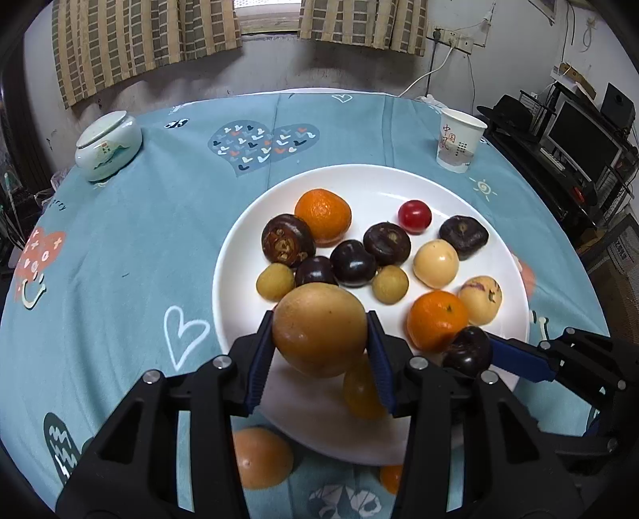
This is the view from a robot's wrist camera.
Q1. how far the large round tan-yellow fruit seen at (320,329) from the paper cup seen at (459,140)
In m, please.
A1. Around 0.317 meters

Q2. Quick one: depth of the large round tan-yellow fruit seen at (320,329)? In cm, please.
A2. Around 9.6 centimeters

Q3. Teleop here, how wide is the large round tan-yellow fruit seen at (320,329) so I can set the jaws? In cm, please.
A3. Around 4.2 centimeters

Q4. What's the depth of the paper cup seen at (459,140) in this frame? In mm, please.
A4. Around 270 millimeters

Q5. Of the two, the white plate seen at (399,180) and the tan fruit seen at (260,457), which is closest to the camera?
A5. The tan fruit

